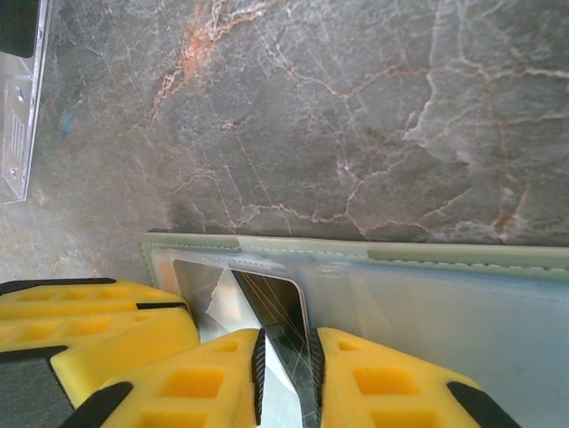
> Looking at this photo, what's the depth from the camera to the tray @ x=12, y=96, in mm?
Roughly 168 mm.
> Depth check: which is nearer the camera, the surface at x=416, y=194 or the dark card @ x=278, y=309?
The surface at x=416, y=194 is closer.
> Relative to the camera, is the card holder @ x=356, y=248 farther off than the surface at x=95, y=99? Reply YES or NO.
NO
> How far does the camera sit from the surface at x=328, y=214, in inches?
Roughly 3.4 in.
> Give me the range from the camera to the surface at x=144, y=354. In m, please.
It's about 0.099 m away.
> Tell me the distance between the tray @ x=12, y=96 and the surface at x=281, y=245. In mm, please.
It comes to 160 mm.
